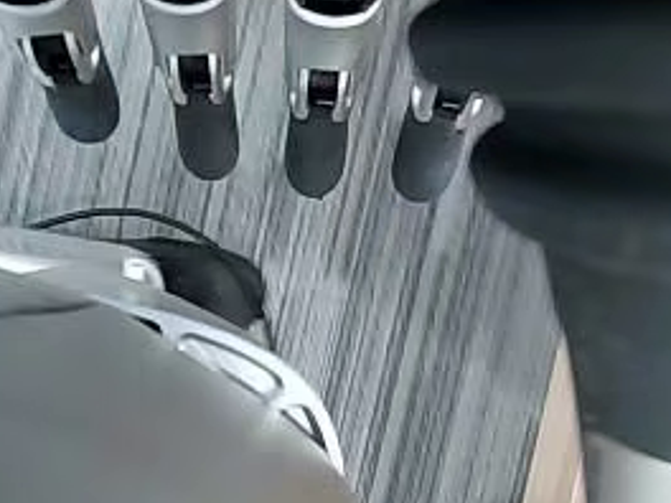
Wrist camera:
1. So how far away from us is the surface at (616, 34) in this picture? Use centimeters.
roughly 5.2 cm
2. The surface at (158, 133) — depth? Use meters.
roughly 0.578 m
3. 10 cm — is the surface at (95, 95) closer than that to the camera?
no
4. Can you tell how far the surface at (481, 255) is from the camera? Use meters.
roughly 0.663 m
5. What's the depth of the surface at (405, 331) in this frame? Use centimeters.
roughly 63.7 cm
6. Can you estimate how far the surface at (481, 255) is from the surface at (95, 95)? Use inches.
roughly 20.1 in
